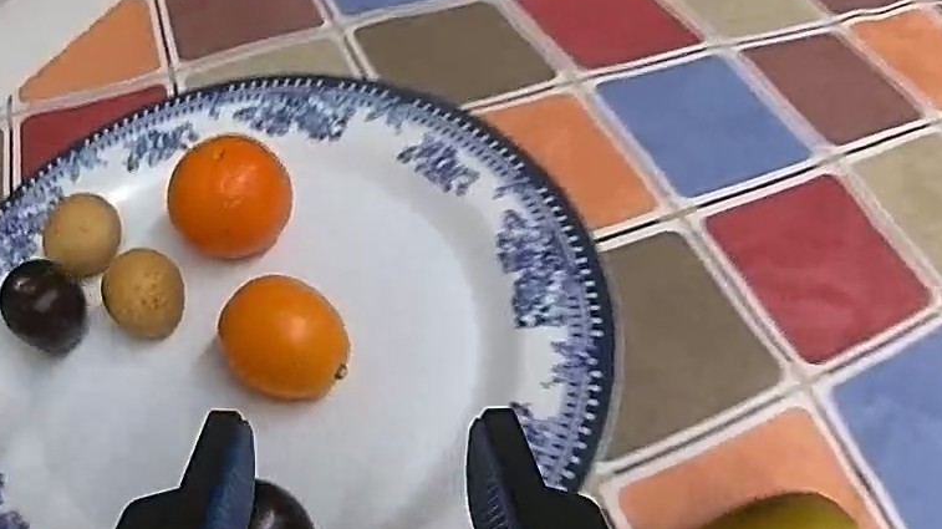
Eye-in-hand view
### How broad is the yellow fruit at [144, 283]? Reply in plain English.
Just about 27 mm.

### camera to the blue-rimmed white plate distance pls
Reply in plain English.
I'd say 235 mm.

### Please give distance of the blue-rimmed white plate at [462, 276] from the yellow fruit at [144, 283]. Reply in plain English.
Estimated: 96 mm.

